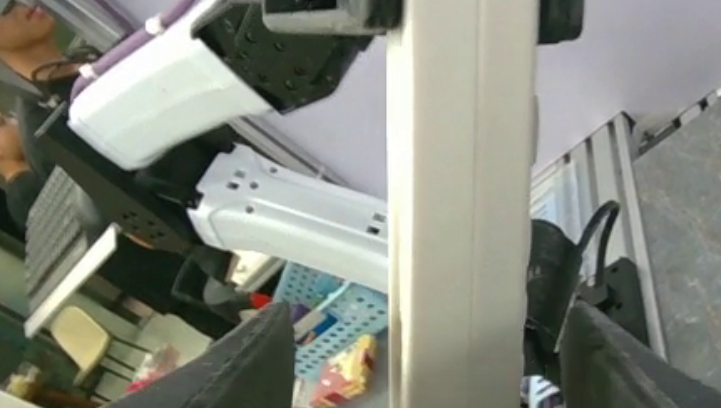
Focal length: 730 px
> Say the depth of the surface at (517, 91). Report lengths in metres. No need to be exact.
The camera is 0.10 m from the surface at (517, 91).
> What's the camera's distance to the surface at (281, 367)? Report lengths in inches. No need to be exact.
The surface at (281, 367) sits about 5 in away.
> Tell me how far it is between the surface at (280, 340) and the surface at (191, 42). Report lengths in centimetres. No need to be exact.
Estimated: 25 cm.
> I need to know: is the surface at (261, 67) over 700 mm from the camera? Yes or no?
No.
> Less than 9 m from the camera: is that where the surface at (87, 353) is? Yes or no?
Yes.
